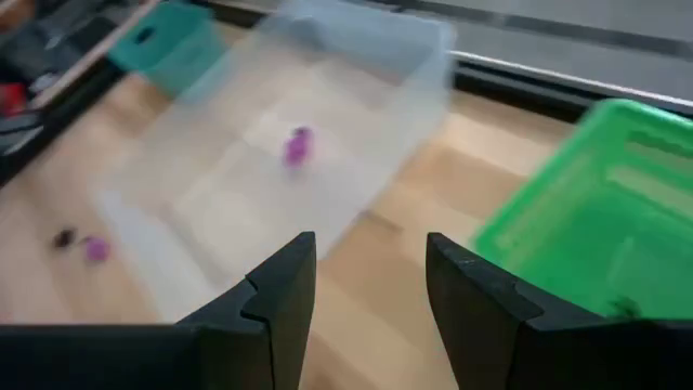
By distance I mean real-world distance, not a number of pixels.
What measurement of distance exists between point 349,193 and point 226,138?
0.16 metres

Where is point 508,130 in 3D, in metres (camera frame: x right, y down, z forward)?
(0.119, -0.047, 0.253)

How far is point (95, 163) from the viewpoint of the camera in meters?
0.43

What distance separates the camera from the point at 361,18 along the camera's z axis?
0.29 meters

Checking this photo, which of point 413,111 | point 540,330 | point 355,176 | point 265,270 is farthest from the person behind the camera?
point 355,176

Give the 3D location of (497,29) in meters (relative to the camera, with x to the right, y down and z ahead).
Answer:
(0.141, -0.151, 0.318)

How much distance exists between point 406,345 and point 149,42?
1.667ft

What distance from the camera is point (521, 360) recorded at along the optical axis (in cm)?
6.1

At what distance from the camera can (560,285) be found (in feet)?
0.62

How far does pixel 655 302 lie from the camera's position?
17.1 centimetres

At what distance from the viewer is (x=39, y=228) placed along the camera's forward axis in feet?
1.33

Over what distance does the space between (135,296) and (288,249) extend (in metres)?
0.27

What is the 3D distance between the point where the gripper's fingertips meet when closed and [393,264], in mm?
128

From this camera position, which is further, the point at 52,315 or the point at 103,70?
the point at 103,70

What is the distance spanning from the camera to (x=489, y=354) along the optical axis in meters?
0.07

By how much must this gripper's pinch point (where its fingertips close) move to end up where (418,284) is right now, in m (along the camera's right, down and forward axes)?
(0.037, 0.037, 0.111)

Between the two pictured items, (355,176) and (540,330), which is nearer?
(540,330)

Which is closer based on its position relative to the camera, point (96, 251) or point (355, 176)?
point (355, 176)

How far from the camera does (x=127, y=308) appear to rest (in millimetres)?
294

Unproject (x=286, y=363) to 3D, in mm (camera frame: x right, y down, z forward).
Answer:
(-11, 34, 71)

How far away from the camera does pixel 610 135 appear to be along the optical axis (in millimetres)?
181

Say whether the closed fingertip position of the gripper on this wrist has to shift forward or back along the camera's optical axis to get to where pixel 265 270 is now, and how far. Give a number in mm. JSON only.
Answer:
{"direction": "back", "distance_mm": 31}

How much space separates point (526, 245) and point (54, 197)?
511 millimetres

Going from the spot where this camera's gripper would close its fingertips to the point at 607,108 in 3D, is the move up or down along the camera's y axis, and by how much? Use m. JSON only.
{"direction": "up", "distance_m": 0.061}

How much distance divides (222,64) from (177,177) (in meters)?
0.12

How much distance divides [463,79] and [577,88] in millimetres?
79

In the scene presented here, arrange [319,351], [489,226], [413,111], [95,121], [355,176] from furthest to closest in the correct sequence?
[95,121] → [355,176] → [413,111] → [319,351] → [489,226]
